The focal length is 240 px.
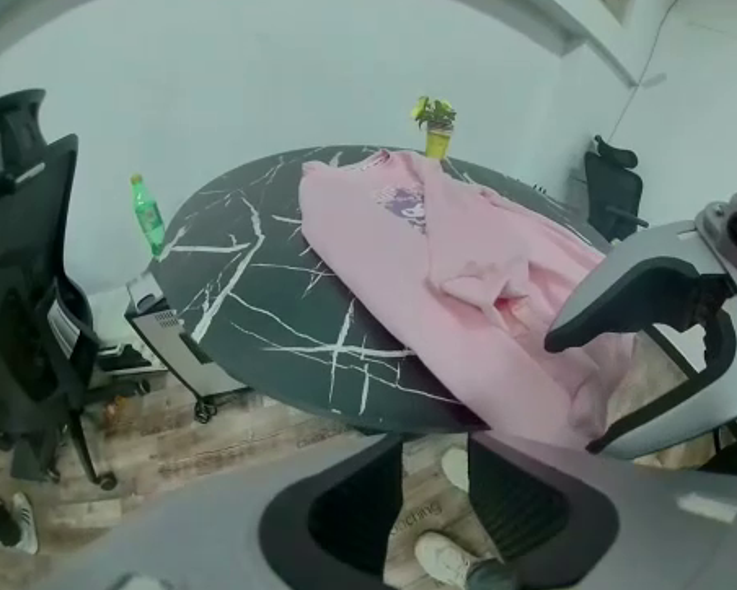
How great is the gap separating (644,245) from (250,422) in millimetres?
1015

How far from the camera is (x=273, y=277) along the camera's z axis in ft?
0.743

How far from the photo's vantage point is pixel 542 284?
20.7 cm

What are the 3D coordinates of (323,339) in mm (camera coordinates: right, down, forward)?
(-32, 31, 176)

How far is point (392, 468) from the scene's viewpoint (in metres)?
0.083

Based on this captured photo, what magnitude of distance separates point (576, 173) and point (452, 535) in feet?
6.626

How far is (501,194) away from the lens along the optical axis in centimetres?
46.5

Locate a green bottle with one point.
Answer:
(145, 214)

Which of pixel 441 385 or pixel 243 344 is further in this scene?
pixel 243 344

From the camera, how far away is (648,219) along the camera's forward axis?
36.67 inches

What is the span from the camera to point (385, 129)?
90.1cm

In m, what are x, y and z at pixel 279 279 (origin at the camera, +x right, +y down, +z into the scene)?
(-0.080, -0.014, 0.225)

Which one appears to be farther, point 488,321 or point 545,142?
point 545,142

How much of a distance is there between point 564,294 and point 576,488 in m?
0.223

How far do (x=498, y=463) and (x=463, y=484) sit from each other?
77.3cm

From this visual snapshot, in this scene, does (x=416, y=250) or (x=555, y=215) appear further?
(x=555, y=215)

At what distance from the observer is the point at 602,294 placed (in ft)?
0.319

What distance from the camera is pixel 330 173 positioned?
40.6 cm
